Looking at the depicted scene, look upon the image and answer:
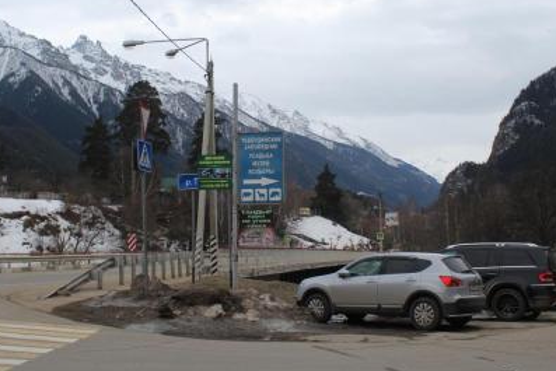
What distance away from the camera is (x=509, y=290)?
20.0m

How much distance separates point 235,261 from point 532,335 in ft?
31.0

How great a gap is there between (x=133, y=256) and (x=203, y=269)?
3293mm

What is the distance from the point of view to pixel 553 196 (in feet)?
162

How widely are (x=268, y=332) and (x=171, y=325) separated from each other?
204 centimetres

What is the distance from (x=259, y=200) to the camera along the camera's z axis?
23.7m

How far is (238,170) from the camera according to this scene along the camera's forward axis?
2370 cm

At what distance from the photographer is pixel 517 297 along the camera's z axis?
19873 mm

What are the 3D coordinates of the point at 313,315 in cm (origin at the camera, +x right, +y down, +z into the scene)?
(79, 293, 1846)

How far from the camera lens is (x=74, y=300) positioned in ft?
70.9

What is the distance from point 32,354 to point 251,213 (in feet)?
42.3

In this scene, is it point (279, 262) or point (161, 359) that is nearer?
point (161, 359)

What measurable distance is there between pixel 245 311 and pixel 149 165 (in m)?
4.16

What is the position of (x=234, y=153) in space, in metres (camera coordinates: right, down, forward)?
(-1.24, -0.92, 23.26)

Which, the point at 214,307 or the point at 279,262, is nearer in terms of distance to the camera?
the point at 214,307

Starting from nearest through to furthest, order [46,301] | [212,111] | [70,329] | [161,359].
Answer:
1. [161,359]
2. [70,329]
3. [46,301]
4. [212,111]

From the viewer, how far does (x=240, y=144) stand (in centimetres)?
2400

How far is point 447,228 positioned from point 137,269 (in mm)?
47536

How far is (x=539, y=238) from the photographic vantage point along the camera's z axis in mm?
49387

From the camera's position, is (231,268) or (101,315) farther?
(231,268)

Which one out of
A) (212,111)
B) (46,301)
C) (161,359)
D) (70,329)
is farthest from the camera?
(212,111)

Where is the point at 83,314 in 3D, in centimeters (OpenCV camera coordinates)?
(-440, 291, 1848)

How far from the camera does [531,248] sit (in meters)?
20.0
